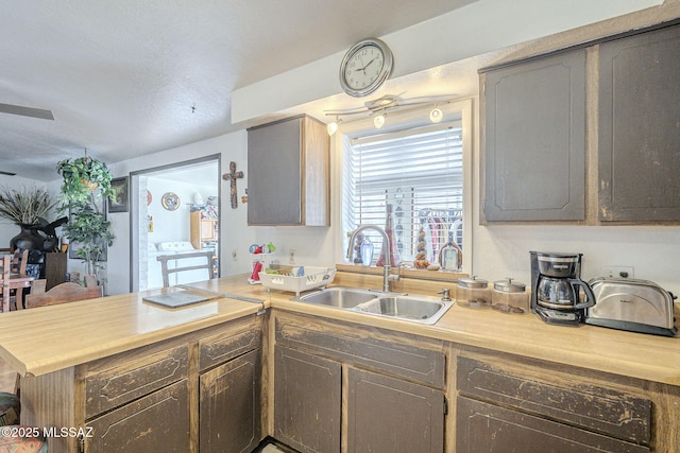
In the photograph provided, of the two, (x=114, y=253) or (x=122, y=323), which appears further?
(x=114, y=253)

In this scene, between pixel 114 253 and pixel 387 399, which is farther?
pixel 114 253

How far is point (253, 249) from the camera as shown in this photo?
8.04ft

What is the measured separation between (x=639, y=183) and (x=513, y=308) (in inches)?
27.4

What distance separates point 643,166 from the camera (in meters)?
1.11

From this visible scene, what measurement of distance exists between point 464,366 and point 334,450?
821mm

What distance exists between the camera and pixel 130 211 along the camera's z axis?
418 cm

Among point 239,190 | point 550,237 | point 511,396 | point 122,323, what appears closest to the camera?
point 511,396

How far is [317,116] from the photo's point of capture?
2072mm

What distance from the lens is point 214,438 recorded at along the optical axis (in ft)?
4.69

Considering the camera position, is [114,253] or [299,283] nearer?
[299,283]

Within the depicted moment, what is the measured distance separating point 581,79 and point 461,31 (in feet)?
1.80

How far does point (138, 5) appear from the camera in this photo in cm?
135

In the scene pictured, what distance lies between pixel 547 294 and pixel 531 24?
3.79ft

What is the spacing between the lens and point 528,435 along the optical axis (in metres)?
1.04

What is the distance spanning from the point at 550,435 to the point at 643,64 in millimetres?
1389

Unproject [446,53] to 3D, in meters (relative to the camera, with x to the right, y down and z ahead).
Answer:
(0.51, -0.83, 1.41)

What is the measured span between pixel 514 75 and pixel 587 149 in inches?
17.7

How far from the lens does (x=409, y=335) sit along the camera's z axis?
1.29 metres

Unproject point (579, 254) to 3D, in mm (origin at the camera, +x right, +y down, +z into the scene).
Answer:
(1131, 130, 1398)

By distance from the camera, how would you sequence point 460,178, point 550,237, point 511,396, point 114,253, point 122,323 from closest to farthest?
point 511,396, point 122,323, point 550,237, point 460,178, point 114,253

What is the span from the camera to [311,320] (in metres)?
1.56

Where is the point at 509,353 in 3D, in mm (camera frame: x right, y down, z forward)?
(624, 469, 1090)
